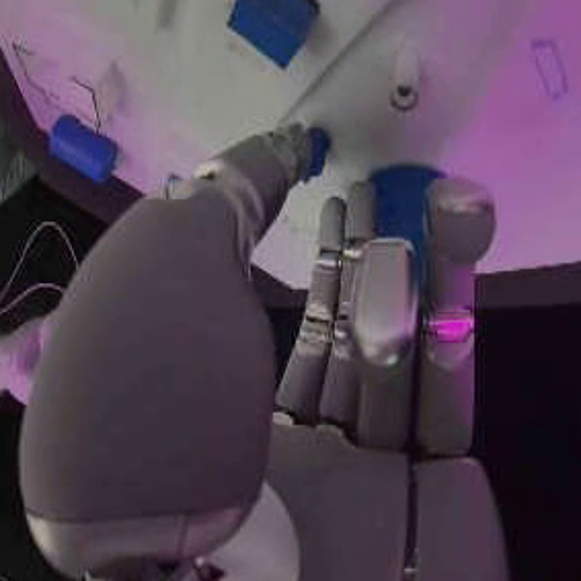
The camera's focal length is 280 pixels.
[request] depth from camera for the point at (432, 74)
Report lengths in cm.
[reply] Approximately 7.8 cm.
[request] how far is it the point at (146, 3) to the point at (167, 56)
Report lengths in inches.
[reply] Estimated: 1.0 in.
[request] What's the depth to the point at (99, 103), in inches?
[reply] I'd estimate 5.1 in.
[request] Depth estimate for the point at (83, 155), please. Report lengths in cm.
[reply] The depth is 18.5 cm.
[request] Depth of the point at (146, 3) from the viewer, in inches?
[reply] Its depth is about 3.1 in.
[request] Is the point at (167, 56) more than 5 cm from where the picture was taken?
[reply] Yes
